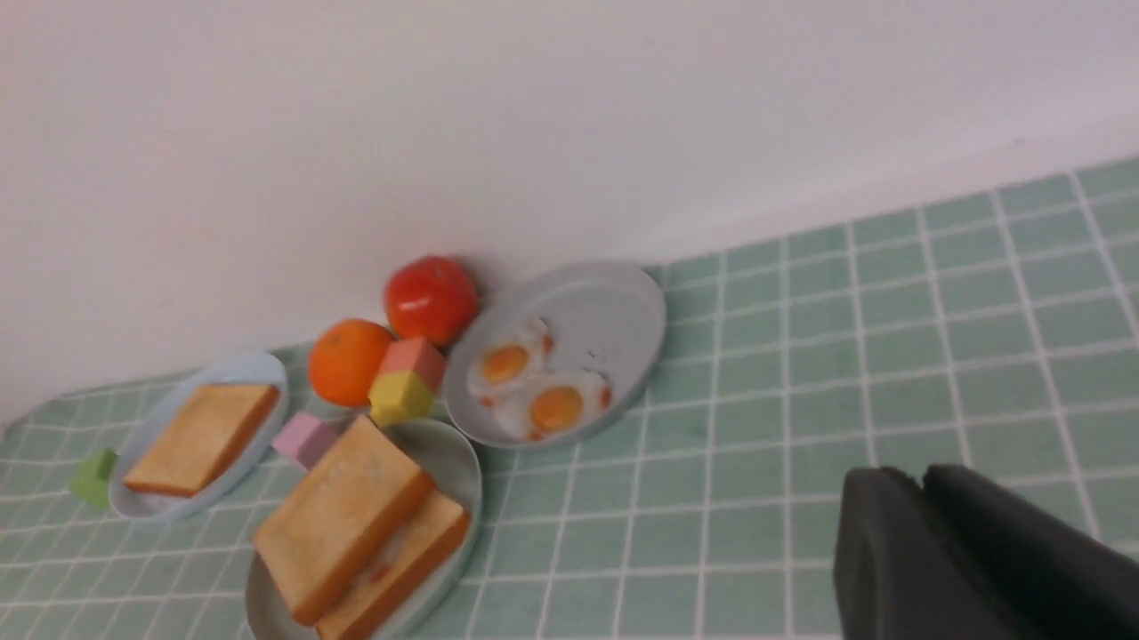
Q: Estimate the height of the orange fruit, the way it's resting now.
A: It stands 2.3in high.
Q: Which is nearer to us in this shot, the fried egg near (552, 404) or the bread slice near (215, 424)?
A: It's the fried egg.
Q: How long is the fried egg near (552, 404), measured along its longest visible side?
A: 3.4in or so.
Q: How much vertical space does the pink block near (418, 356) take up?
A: Its top is 1.4in up.
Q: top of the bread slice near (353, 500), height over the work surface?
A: Its top is 2.2in up.
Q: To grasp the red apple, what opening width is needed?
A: Close to 2.8in.
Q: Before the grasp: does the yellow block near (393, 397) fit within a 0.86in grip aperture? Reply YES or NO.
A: NO
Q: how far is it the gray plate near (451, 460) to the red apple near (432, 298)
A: Straight line: 5.7in.
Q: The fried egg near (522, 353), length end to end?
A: Roughly 3.1in.
